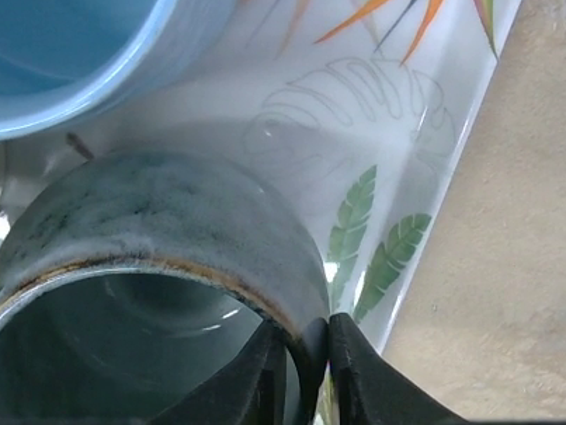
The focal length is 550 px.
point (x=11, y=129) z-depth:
0.10 metres
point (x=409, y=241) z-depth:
0.20 metres
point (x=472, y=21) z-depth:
0.18 metres
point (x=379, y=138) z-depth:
0.19 metres
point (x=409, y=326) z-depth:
0.23 metres
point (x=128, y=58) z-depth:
0.10 metres
